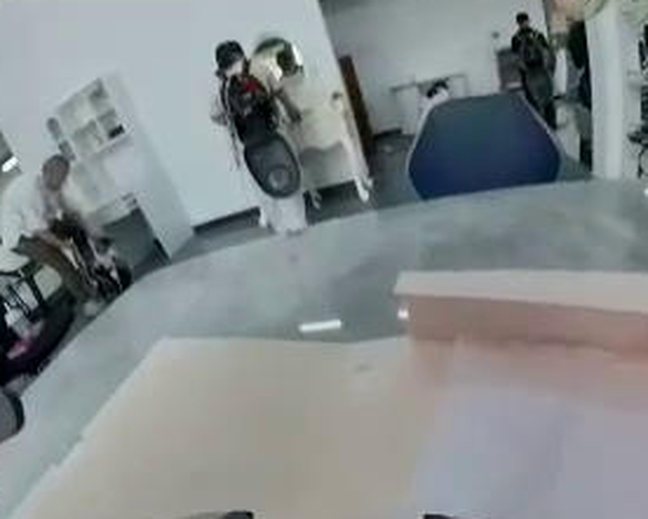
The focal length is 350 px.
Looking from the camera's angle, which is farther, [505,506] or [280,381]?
[280,381]

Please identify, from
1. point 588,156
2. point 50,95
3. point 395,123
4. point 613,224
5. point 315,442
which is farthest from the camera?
point 395,123

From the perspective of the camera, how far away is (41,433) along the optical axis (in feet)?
1.004

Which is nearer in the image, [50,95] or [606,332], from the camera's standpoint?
[606,332]

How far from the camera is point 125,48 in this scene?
309.5 cm

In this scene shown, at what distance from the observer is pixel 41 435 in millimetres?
303

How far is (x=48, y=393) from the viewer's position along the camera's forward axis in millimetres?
384

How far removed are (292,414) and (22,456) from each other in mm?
329

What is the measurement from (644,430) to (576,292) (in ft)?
0.271

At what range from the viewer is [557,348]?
0.189 m

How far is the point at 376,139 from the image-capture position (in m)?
5.419

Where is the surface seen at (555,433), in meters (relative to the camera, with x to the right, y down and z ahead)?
(0.121, 0.085, 0.147)

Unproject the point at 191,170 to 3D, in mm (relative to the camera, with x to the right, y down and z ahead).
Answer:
(-1388, -970, 3710)

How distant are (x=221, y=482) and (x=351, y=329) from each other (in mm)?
161

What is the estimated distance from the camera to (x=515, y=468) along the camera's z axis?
13.9 cm

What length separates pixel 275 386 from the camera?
10.17 inches

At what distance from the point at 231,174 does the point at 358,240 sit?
3.509 metres

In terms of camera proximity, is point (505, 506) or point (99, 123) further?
point (99, 123)

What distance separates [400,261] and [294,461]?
0.253 m

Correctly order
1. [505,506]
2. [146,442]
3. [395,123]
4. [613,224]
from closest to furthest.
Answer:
[505,506]
[146,442]
[613,224]
[395,123]

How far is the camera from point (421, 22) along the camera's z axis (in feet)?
15.013

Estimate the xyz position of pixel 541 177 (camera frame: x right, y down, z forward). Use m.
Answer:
(0.602, -0.254, 0.917)

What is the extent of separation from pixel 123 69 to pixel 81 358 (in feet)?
12.447
